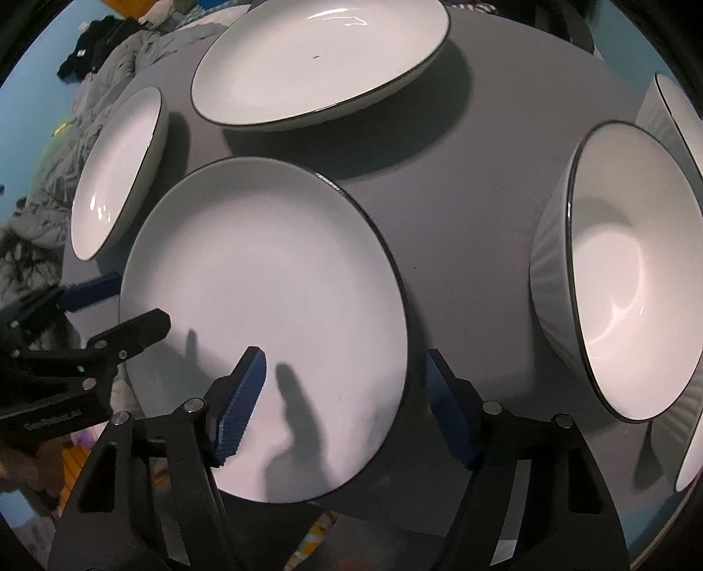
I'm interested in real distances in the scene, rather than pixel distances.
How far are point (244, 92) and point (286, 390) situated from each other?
0.634 ft

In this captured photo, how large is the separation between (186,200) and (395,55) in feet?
0.51

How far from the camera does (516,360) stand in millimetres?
110

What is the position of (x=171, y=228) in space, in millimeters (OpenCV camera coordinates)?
(-101, -34, 136)

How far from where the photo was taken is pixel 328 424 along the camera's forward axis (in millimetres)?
117

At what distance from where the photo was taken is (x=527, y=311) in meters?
0.11

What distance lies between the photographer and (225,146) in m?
0.16

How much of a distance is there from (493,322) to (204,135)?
0.762 feet

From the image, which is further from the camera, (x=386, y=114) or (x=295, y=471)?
(x=386, y=114)

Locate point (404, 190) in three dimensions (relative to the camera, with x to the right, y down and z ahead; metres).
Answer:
(0.032, -0.048, 0.130)

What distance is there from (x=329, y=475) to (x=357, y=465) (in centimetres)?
1.7

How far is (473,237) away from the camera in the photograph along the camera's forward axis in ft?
0.39

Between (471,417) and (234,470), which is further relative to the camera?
(234,470)

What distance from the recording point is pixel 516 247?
0.11 m

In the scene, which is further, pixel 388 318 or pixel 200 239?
pixel 200 239

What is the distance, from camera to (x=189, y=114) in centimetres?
18.0

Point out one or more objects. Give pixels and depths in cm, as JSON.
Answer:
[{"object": "table", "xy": [461, 197], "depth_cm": 12.2}]

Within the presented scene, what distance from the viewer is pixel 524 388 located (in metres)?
0.11
